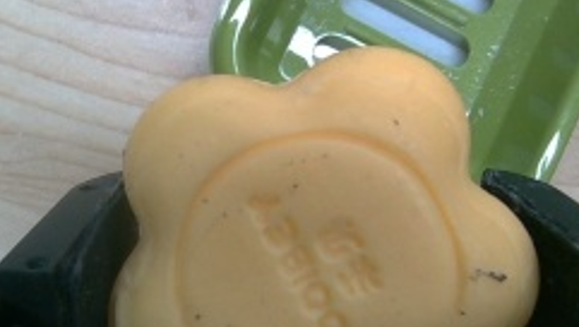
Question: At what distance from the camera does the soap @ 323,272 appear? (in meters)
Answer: 0.064

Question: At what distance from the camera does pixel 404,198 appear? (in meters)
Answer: 0.064

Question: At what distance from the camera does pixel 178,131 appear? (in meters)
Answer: 0.065

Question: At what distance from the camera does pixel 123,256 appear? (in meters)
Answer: 0.084

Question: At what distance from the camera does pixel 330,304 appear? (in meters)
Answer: 0.065

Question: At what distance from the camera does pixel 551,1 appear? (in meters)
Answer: 0.161

